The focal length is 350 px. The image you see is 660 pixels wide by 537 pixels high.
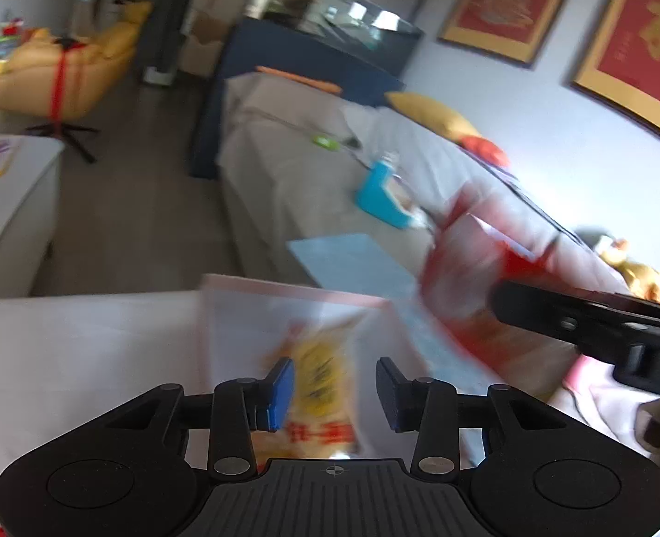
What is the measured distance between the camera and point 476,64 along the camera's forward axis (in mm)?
1377

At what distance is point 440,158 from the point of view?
4.142 feet

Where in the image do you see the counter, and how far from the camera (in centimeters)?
(77, 346), 23.5 centimeters

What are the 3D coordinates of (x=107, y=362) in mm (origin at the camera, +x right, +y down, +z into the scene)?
(-188, 77, 241)

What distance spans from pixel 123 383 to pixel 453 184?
1.210 metres

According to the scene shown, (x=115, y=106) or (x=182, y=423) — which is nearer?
(x=182, y=423)

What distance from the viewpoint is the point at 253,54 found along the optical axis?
1406mm

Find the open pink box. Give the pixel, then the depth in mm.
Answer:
(295, 292), 321 mm

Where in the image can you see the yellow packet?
(323, 388)

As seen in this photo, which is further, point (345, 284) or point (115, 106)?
point (115, 106)

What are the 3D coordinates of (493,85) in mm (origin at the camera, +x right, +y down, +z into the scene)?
(742, -843, 1300)

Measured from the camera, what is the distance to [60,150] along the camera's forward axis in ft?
2.212

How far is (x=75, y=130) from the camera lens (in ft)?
4.855

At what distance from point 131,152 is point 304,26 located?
3.890 ft

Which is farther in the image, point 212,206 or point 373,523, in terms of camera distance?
point 212,206

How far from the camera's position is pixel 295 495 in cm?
5.0

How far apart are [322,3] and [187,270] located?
1515 mm

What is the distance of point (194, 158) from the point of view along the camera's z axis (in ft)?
5.504

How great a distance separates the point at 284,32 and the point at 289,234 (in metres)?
1.194

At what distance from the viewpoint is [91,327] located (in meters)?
0.258
